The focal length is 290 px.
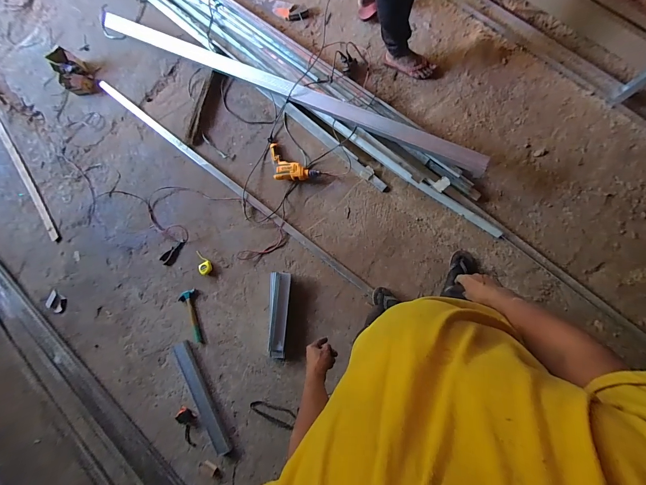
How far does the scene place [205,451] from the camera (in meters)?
1.468

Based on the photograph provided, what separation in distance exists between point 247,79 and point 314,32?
431 mm

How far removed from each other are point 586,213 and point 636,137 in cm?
37.0

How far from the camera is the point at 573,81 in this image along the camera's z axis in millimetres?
1324

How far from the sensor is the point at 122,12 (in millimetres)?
1773

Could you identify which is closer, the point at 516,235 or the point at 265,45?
the point at 516,235

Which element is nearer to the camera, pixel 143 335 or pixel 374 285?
pixel 374 285

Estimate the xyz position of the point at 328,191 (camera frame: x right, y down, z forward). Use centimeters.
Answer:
(2.6, -25.8, 149.2)

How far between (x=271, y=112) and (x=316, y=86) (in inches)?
10.91

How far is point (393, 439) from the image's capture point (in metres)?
0.246

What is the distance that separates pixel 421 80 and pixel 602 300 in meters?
1.273

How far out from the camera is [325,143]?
146.6cm

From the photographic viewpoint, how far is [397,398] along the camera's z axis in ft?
0.948

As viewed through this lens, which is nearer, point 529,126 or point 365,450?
point 365,450

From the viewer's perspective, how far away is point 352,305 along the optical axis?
144.7cm

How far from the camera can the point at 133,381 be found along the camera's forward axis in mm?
1557

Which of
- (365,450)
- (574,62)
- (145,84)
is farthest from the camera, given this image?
(145,84)

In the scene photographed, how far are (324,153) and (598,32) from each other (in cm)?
127.9

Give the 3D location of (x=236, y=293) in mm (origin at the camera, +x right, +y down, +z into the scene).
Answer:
(-450, 267, 1528)

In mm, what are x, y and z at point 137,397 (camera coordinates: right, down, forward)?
(-976, 816, 1549)

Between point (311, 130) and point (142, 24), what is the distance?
49.14 inches

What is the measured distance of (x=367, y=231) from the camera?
145.3 cm

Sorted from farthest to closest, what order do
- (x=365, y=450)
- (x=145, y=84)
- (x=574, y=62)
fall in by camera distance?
(x=145, y=84)
(x=574, y=62)
(x=365, y=450)
